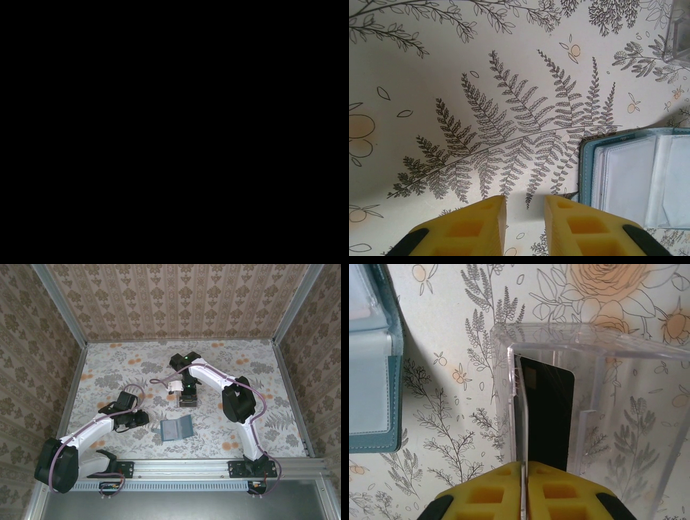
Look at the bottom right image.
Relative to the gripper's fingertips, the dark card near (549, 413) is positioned 12mm to the right, 21mm up and 15mm forward.
